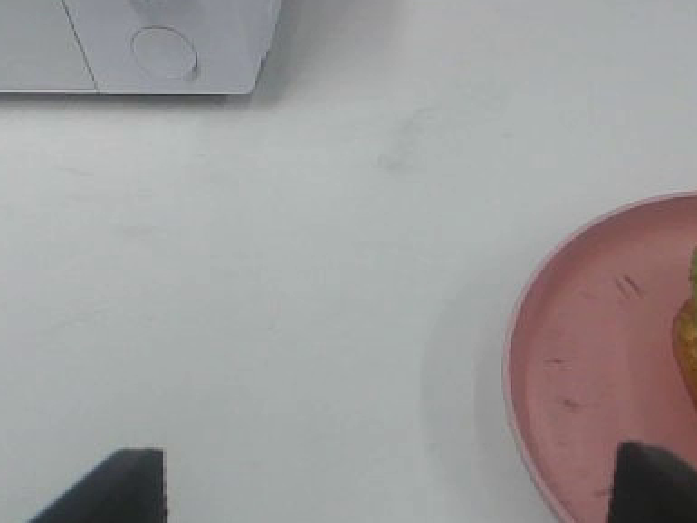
please estimate depth for the pink plate seen at 583,370
(Unit: mm) Roughly is fine.
=> Looking through the camera, the pink plate seen at 583,370 is about 395 mm away.
Is the spot at pixel 569,158 nearer to the point the photo was taken from than the spot at pixel 362,500?
=> No.
How far from the camera would you say the spot at pixel 444,411 is? (Unit: mm) Roughly is fine.
=> Looking through the camera, the spot at pixel 444,411 is about 388 mm away.
